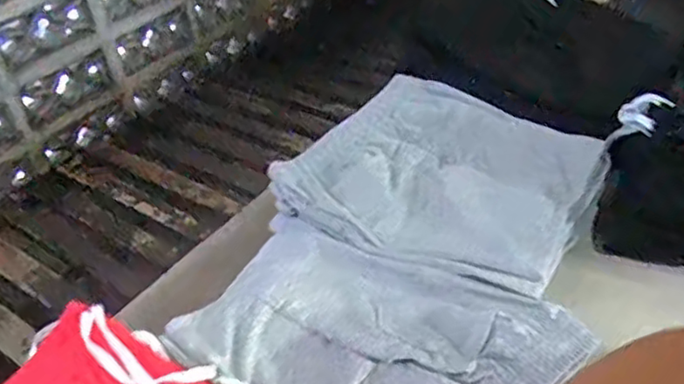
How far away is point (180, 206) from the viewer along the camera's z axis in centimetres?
243.9

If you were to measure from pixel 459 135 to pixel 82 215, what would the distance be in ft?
5.803

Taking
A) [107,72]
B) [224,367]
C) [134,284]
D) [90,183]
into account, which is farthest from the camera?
[107,72]

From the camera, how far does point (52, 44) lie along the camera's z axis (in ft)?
8.200

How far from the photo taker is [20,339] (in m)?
1.946

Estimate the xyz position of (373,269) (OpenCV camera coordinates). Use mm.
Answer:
(39, 96, 809)

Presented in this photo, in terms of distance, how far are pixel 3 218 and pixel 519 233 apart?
2.167 metres

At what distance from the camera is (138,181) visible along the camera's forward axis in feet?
8.272

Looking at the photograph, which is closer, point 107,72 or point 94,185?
point 94,185

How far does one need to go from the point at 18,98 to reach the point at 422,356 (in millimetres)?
2204

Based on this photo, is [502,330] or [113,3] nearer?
[502,330]

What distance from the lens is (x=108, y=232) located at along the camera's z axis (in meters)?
2.236

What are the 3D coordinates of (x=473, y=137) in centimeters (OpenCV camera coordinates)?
(18.8, -7.8, 93.4)

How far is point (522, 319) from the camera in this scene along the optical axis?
0.736m

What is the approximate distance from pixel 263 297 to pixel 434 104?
40.5 cm

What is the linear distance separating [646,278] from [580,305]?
0.095 metres

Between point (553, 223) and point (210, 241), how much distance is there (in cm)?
135.5

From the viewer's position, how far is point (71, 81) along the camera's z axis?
103.93 inches

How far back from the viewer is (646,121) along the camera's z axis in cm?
75.6

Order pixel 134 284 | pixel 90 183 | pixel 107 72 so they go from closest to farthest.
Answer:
pixel 134 284
pixel 90 183
pixel 107 72

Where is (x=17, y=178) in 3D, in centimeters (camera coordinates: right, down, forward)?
(-130.3, -5.4, 261.5)

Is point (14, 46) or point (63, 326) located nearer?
point (63, 326)

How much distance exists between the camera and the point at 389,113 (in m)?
0.988
